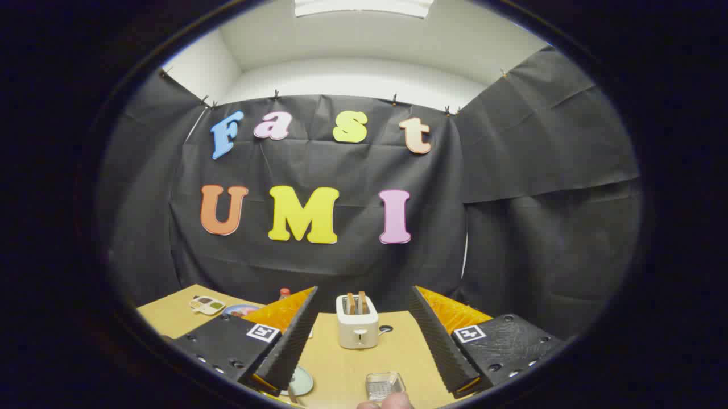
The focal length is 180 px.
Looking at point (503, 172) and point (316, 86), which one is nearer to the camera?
point (503, 172)

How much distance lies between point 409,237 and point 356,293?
16.76 inches

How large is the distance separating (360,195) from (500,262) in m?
0.786

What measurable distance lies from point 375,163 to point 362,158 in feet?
0.252

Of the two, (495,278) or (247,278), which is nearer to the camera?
(495,278)

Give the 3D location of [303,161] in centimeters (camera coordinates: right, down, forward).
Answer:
(-34.8, -28.9, 90.6)

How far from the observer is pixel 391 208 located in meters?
0.920

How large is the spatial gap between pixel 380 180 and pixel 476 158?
595mm

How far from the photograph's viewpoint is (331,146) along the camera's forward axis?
3.113 ft

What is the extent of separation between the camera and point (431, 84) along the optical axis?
1193mm

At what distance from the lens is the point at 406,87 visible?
114.5 centimetres

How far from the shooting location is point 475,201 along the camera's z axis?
888 millimetres

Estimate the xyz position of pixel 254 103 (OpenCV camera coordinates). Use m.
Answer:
(-0.823, -0.867, 0.891)

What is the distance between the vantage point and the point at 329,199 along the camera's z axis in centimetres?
89.6

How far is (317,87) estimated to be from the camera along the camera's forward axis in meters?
1.017

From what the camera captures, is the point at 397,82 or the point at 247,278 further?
the point at 397,82

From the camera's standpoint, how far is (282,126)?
0.908 m
